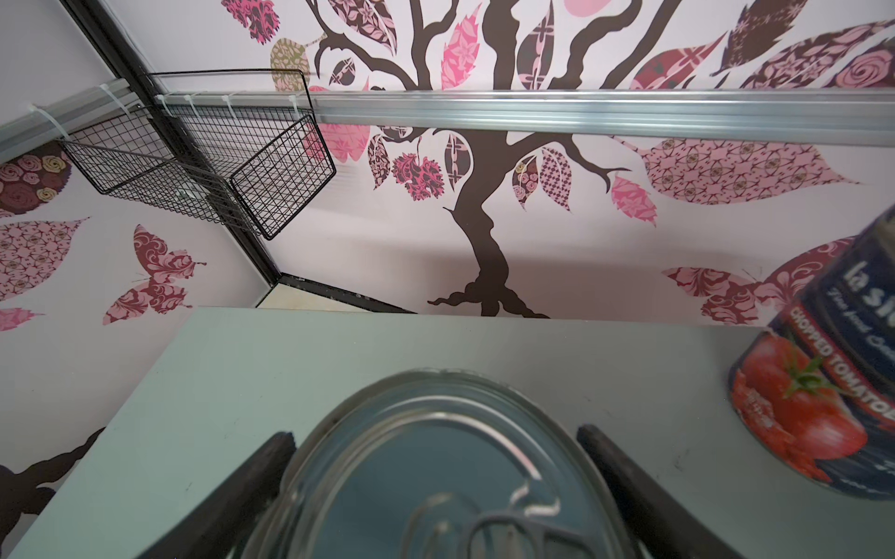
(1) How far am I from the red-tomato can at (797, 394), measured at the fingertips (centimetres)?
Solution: 16.7 centimeters.
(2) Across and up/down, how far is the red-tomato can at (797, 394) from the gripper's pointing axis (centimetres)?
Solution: Right by 16.2 centimeters, then down by 2.3 centimeters.
